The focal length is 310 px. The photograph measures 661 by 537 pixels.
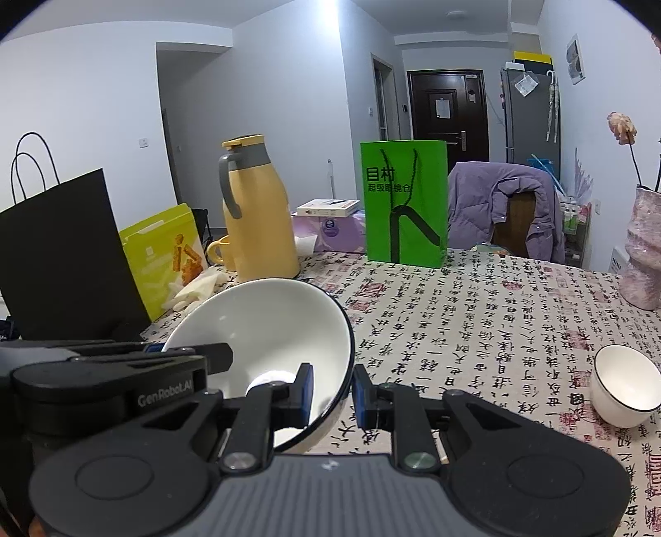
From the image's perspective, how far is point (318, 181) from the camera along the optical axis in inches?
118.15

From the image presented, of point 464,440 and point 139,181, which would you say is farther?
point 139,181

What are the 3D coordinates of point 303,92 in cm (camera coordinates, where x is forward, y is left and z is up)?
(257.8, 27.7, 206.2)

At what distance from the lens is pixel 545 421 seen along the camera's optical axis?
0.27 m

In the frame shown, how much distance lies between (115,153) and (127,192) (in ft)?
1.25

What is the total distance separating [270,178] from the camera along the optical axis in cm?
57.3

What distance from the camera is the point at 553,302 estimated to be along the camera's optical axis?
46.8 cm

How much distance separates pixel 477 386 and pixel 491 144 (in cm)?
480.0

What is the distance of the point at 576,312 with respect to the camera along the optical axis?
0.43 metres

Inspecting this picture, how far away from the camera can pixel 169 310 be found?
23.73 inches

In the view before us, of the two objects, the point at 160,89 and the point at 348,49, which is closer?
the point at 348,49

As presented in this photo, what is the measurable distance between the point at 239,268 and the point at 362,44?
338.4 cm

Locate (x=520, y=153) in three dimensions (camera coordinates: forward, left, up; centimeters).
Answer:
(231.8, -184.0, 140.9)

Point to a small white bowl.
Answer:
(626, 386)

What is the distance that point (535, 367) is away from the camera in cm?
34.4

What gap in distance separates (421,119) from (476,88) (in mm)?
1091

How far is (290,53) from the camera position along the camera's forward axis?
2.40 metres

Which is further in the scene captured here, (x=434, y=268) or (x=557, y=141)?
(x=557, y=141)
